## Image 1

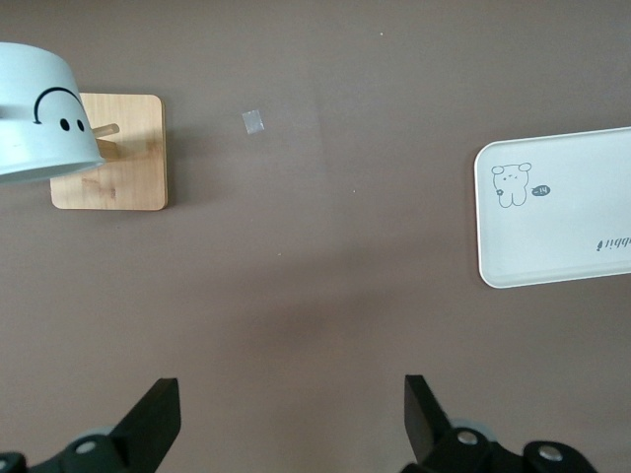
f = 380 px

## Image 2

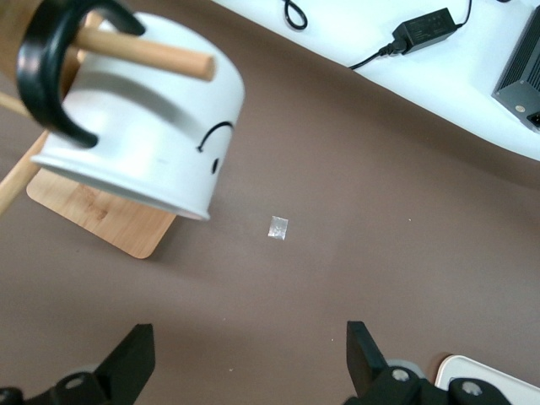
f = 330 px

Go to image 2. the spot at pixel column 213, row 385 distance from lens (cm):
41.2
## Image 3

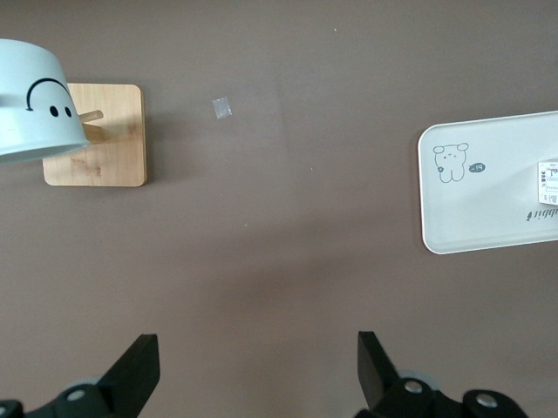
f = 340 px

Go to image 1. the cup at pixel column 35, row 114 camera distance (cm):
27.1
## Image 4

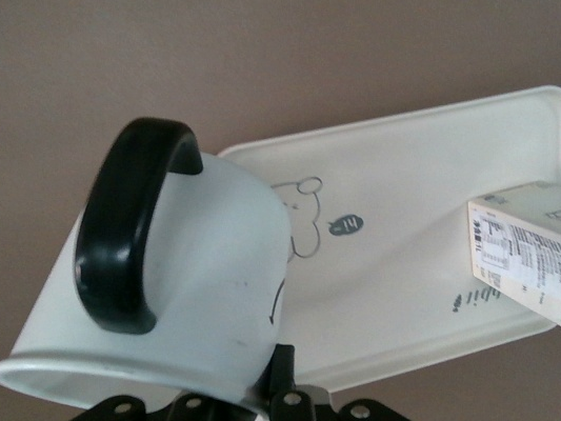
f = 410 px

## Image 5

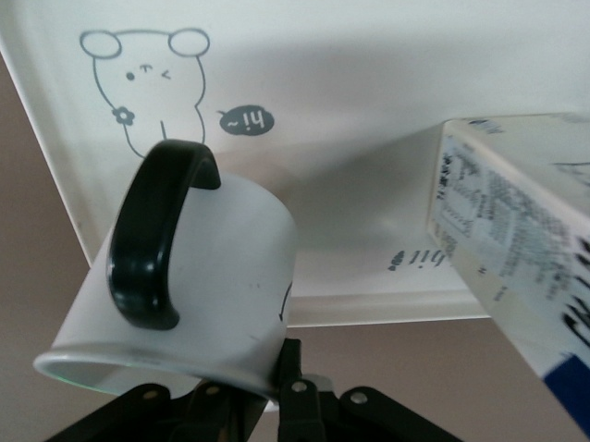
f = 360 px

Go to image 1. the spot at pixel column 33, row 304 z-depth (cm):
57.8
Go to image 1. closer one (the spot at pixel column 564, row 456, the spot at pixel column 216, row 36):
spot at pixel column 564, row 456
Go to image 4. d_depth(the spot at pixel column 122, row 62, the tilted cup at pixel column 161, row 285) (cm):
15.1
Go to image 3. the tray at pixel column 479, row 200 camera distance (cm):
57.4
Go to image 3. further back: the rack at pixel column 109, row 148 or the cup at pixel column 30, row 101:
rack
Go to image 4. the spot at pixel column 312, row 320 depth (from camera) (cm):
33.6
